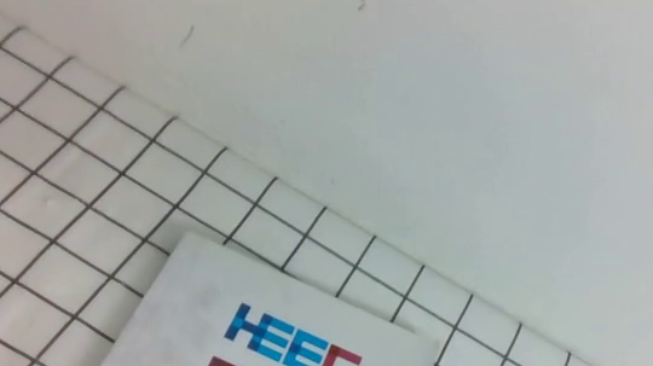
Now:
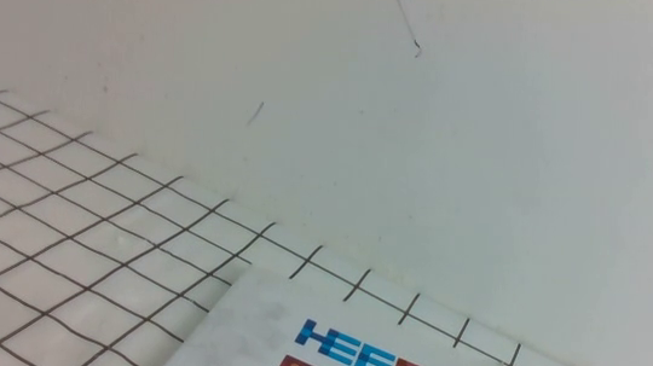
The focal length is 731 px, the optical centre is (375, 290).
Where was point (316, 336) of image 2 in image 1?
[247, 326]
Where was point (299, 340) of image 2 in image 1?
[229, 334]
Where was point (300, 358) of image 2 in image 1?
[227, 358]
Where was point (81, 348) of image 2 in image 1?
[9, 363]
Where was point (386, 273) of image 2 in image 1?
[341, 212]
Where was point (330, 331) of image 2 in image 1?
[264, 317]
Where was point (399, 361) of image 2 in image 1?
[331, 349]
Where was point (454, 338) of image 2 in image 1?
[401, 297]
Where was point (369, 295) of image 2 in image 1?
[318, 246]
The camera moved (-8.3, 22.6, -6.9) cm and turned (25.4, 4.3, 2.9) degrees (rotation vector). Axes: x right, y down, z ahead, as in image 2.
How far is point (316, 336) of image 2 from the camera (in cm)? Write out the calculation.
Match in image 1: (247, 326)
Lens distortion: small
Corrected for the turn = (247, 326) rotated by (-25.4, -4.3, -2.9) degrees = (178, 696)
Disparity in y = 696 - 336 = 360 px
Pixels from centre = 696 - 290 = 406 px
Depth = (focal length · move down - pixels from centre · move ahead) / disparity = (731 · 22.6 - 406 · (-6.9)) / 360 = (16520.6 - (-2801.4)) / 360 = 19322 / 360 = 53.7 cm
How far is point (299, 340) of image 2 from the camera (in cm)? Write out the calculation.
Match in image 1: (229, 334)
Lens distortion: small
Corrected for the turn = (229, 334) rotated by (-25.4, -4.3, -2.9) degrees = (157, 708)
Disparity in y = 708 - 340 = 368 px
Pixels from centre = 708 - 290 = 418 px
Depth = (focal length · move down - pixels from centre · move ahead) / disparity = (731 · 22.6 - 418 · (-6.9)) / 368 = (16520.6 - (-2884.2)) / 368 = 19404.8 / 368 = 52.7 cm
